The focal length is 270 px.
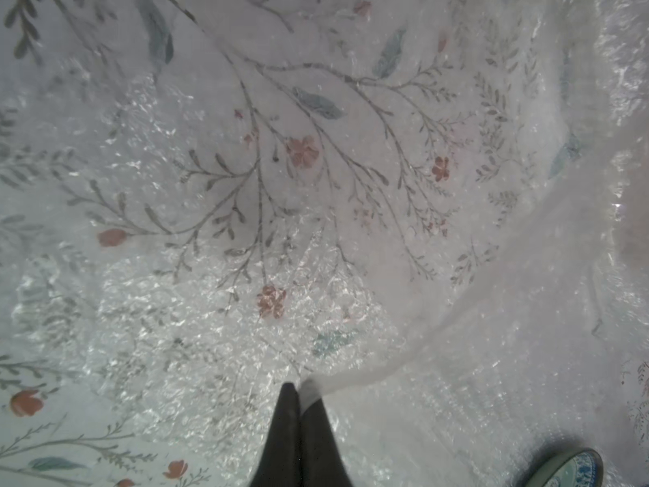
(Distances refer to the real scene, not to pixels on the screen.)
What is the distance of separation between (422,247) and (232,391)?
13.8cm

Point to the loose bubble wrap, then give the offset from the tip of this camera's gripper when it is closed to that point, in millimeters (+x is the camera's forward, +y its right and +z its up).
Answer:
[374, 371], offset (86, 38, -29)

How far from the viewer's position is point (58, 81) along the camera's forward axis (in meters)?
0.095

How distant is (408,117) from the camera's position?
151mm

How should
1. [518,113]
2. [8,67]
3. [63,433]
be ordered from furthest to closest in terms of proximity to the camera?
[518,113] → [63,433] → [8,67]

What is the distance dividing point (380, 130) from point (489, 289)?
138 mm

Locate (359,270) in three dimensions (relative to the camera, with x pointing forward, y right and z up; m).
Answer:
(0.160, 0.019, -0.015)

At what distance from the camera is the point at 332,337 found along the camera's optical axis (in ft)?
0.540

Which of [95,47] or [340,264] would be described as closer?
[95,47]

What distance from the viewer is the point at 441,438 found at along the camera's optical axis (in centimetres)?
23.3

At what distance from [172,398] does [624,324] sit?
398mm

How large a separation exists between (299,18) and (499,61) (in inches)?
4.77

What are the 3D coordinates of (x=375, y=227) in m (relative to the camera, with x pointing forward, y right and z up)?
(0.158, 0.028, 0.009)

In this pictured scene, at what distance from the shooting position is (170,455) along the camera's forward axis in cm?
14.4

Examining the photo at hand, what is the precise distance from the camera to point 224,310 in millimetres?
137

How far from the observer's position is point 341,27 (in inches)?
5.04

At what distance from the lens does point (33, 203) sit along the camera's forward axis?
100 millimetres

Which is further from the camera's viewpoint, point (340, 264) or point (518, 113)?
point (518, 113)
